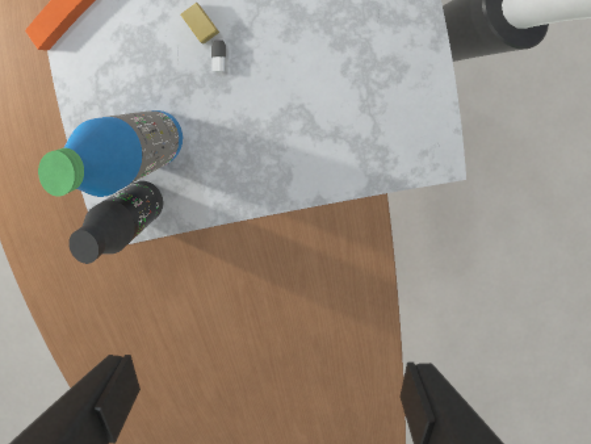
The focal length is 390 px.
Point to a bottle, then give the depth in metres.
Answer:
[112, 153], 0.256 metres

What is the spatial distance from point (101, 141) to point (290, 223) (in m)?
0.235

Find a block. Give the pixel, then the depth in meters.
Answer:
(200, 22), 0.352 meters

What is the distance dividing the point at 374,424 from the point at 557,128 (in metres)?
1.320

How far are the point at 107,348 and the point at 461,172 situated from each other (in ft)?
1.713

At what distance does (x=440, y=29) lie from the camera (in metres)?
0.364

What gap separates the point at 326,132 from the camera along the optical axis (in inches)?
15.83

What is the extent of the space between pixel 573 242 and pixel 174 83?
1.669 metres

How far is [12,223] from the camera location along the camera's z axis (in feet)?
1.431

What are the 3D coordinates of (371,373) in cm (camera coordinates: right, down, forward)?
(10.4, 20.7, 50.0)

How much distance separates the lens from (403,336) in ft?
4.971

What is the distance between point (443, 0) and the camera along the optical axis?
1118 mm

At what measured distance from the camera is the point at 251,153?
41.0cm

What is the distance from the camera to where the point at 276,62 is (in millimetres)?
380

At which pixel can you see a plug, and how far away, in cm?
[218,55], 36.5 cm

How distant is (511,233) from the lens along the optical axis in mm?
1372

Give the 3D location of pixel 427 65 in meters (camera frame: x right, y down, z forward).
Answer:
(0.139, -0.169, 0.377)
